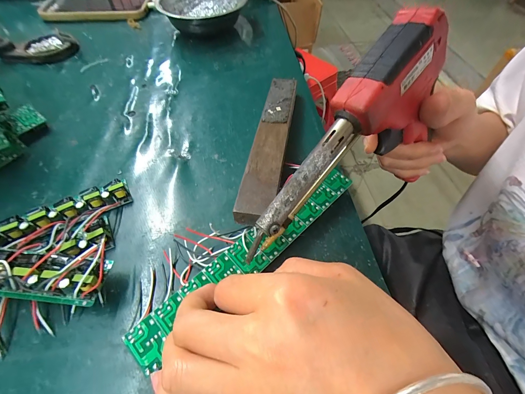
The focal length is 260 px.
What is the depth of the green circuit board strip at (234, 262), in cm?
18.2
